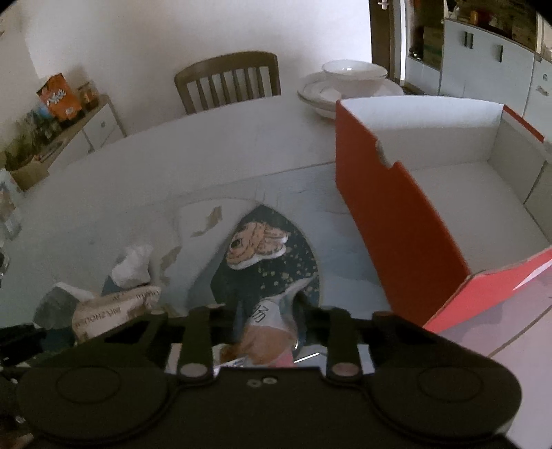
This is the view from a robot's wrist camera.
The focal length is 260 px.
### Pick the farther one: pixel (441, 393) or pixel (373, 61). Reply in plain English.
Looks like pixel (373, 61).

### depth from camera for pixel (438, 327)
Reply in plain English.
It's roughly 15.3 cm from the lens.

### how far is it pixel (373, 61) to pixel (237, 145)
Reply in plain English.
My estimate is 292.6 cm.

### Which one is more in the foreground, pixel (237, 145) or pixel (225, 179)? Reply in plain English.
Pretty sure it's pixel (225, 179).

